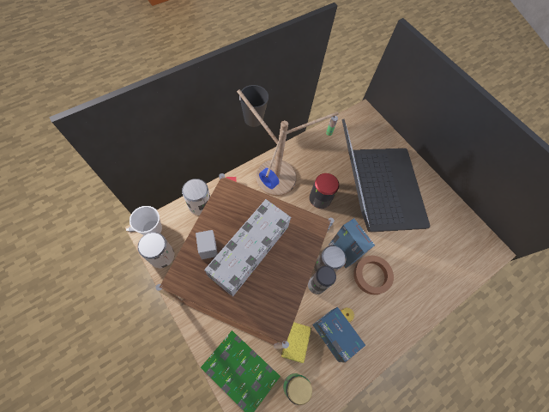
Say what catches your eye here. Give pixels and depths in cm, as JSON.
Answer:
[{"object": "block", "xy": [206, 245], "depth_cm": 66.5}, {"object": "laptop", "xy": [387, 189], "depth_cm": 108.3}, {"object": "jar", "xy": [298, 389], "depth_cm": 75.0}, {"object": "can", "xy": [155, 250], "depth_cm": 84.5}]

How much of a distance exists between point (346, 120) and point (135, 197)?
3.051ft

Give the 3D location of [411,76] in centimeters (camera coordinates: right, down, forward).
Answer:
(43.6, -41.1, 102.8)

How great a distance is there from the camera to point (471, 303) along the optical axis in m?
1.625

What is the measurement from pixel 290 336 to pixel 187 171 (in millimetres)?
892

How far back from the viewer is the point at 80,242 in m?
1.609

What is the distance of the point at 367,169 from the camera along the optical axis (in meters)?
1.109

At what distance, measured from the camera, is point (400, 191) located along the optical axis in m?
1.083

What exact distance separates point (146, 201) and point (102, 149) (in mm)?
427

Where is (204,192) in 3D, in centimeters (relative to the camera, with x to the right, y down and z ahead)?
(-20.0, -3.8, 92.2)

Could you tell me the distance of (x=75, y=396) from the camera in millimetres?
1345

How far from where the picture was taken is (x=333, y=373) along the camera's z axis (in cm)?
85.5

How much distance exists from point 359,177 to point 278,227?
522 mm

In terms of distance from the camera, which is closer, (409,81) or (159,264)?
(159,264)

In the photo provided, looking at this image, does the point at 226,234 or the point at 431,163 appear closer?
the point at 226,234

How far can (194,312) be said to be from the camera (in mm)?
892

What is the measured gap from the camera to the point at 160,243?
85.3 cm

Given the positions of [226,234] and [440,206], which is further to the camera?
[440,206]
